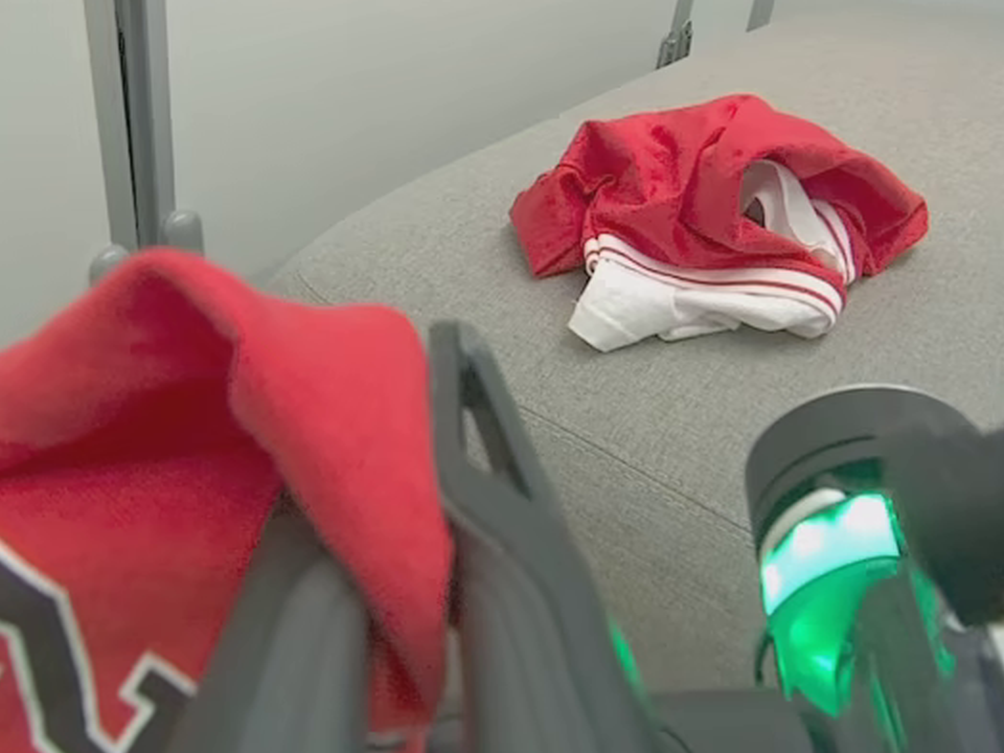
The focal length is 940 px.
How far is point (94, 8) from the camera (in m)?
0.669
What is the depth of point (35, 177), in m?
0.680
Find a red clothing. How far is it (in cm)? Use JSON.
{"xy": [644, 181], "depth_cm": 49.1}
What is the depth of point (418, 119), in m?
1.071
